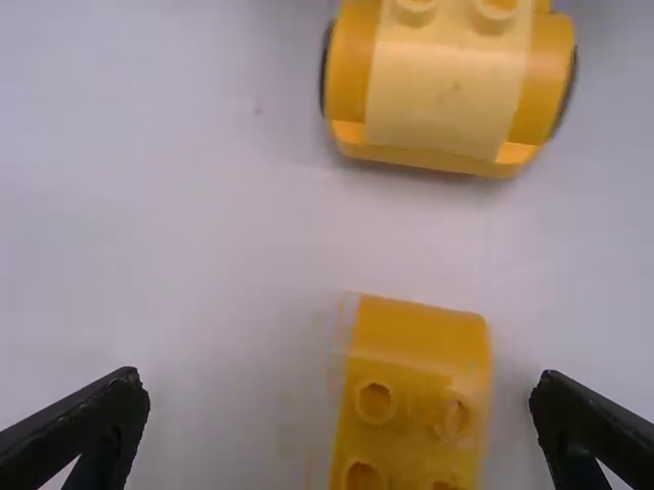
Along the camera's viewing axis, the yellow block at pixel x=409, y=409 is 8.4 cm out.
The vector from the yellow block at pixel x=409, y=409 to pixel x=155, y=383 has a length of 7.3 cm.
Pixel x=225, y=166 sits 12.5 cm from the camera.
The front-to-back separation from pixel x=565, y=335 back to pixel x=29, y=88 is 3.5 cm.
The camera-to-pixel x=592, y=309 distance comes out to 10.5 cm.
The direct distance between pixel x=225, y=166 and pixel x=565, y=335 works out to 10.9 cm.
